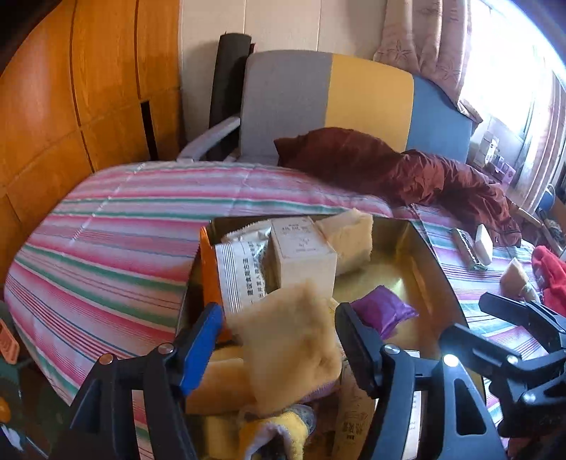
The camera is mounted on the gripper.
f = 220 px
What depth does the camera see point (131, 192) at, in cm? about 39.5cm
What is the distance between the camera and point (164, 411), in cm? about 4.4cm
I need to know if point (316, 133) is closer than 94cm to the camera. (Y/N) Y
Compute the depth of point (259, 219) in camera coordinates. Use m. about 0.258m
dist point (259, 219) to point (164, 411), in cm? about 23.0cm
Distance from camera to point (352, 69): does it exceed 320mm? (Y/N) Y
